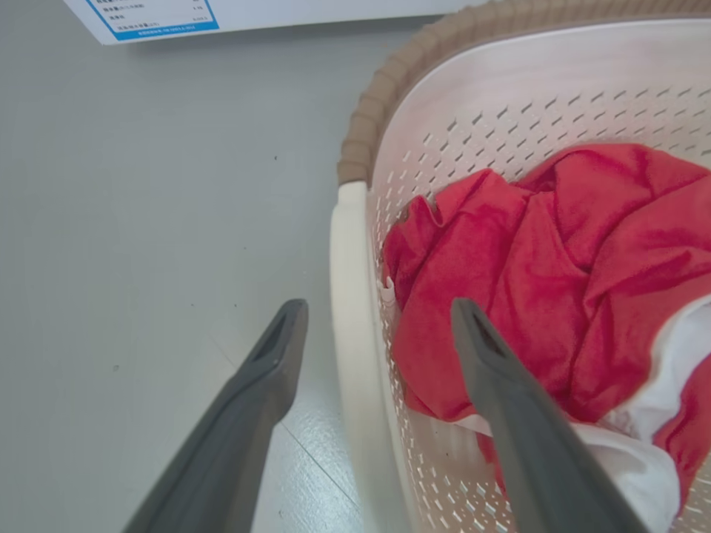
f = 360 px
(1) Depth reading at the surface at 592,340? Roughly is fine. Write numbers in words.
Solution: fifteen centimetres
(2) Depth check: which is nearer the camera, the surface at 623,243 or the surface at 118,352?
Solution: the surface at 623,243
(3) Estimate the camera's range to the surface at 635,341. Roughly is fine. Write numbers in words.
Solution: fourteen centimetres
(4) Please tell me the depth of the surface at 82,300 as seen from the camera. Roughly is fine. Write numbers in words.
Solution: twenty-nine centimetres
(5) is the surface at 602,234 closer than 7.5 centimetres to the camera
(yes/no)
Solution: no
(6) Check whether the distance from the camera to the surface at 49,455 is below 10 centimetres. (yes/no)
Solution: no
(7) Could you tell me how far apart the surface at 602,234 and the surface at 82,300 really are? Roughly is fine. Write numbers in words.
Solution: thirty-six centimetres
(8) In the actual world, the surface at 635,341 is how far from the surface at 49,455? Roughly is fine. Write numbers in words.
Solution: thirty-seven centimetres
